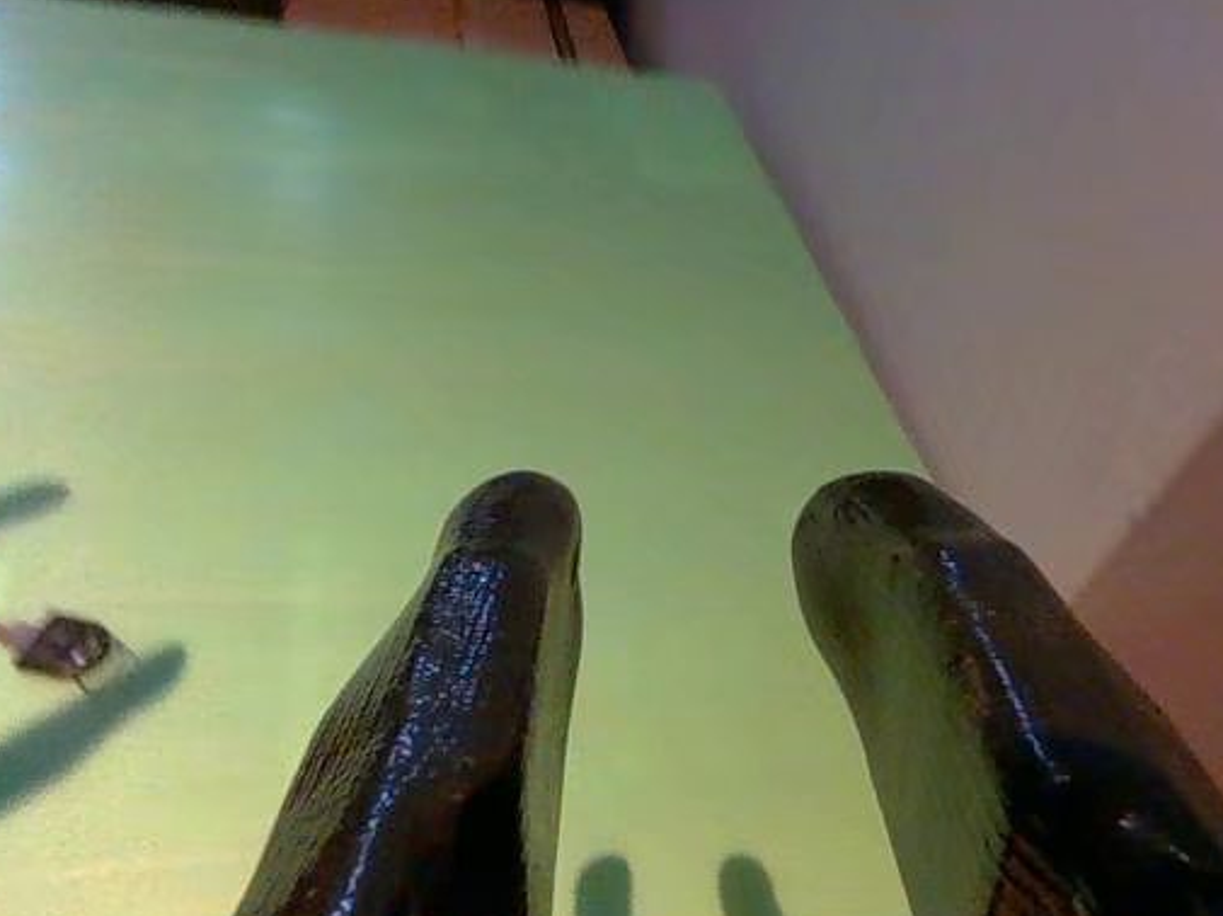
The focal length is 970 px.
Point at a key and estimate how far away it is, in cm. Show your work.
Location: (61, 645)
Edges: (31, 672), (47, 616)
Size in pixels = √((47 − 31)² + (672 − 616)²) = 58 px
Real size ≈ 1.6 cm
Distance from the camera = focal length × real size ÷ size in pixels = 970 × 1.6 ÷ 58 = 26.8 cm
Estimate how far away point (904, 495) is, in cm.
9.0
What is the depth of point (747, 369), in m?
0.421
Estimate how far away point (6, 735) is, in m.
0.247
